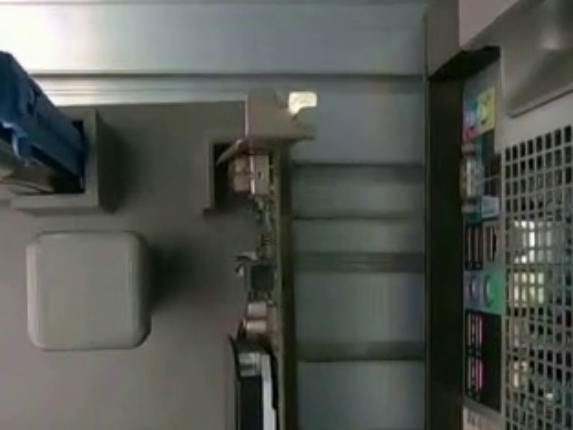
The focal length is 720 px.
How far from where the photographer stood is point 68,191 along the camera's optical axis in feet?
0.910

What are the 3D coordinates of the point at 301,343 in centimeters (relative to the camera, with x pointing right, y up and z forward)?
(0.6, -5.7, 32.1)

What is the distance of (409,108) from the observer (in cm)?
33.1

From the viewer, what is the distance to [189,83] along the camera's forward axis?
32.3cm

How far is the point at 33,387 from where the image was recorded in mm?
300

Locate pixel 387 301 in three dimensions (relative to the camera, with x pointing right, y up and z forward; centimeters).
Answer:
(4.4, -3.9, 32.5)

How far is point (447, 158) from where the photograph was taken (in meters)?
0.313

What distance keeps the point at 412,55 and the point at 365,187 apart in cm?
6.2

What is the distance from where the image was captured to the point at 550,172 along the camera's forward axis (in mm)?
243

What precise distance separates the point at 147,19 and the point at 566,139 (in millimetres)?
185

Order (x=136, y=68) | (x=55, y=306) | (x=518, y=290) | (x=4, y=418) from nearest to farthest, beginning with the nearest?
(x=55, y=306)
(x=518, y=290)
(x=4, y=418)
(x=136, y=68)

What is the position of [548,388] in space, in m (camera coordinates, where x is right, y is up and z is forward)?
(0.085, -0.057, 0.239)

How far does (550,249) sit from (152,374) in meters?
0.168

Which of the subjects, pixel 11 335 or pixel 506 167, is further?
pixel 11 335

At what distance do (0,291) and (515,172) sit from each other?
0.699 ft

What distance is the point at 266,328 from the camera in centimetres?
24.1

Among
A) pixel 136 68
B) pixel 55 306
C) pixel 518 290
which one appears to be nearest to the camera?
pixel 55 306

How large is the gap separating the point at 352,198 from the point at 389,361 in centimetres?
7.4

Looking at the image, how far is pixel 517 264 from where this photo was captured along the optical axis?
26.3 cm

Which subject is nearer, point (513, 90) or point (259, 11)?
point (513, 90)

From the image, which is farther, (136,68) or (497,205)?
(136,68)

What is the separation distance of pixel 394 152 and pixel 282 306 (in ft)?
0.379

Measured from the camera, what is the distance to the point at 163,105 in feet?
1.032
